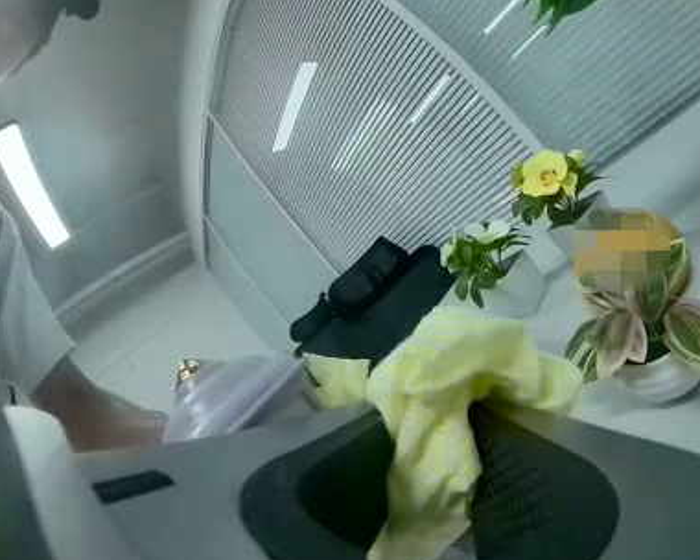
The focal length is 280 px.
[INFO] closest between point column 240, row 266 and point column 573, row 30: point column 573, row 30
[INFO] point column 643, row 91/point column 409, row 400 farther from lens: point column 643, row 91
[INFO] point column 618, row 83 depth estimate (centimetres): 35
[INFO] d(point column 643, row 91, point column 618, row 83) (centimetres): 7
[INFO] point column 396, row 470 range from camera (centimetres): 9
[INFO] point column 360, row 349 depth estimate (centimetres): 109
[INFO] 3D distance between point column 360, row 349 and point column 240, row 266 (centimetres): 167
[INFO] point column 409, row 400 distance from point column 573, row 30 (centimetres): 82
